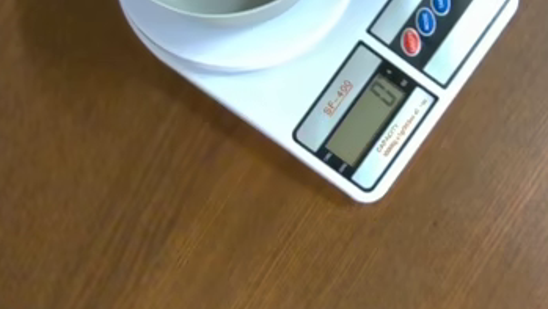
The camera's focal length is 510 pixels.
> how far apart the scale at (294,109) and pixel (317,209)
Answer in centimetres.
6.2 centimetres.
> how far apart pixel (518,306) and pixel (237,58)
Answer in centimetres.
21.2 centimetres.
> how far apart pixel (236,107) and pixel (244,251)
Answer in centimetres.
8.6 centimetres.
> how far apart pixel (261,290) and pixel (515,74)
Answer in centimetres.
19.8 centimetres.
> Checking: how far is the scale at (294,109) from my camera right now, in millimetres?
288 millimetres.
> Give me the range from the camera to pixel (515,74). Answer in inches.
11.9 inches.
